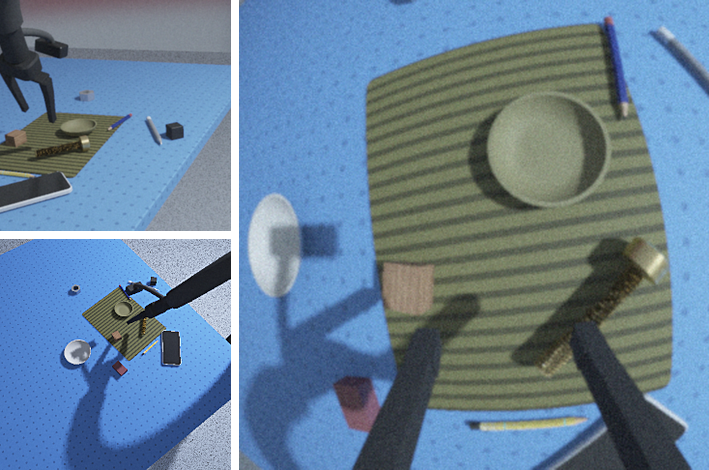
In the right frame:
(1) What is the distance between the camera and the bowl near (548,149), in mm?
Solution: Roughly 177 millimeters.
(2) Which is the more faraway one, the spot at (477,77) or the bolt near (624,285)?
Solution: the spot at (477,77)
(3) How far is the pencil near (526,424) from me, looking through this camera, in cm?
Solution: Somewhere near 17.6 centimeters.
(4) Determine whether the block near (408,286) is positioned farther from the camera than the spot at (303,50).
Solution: No.
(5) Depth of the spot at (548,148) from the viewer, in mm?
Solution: I'd say 177 millimeters.
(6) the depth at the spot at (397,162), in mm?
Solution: The spot at (397,162) sits about 211 millimeters away.
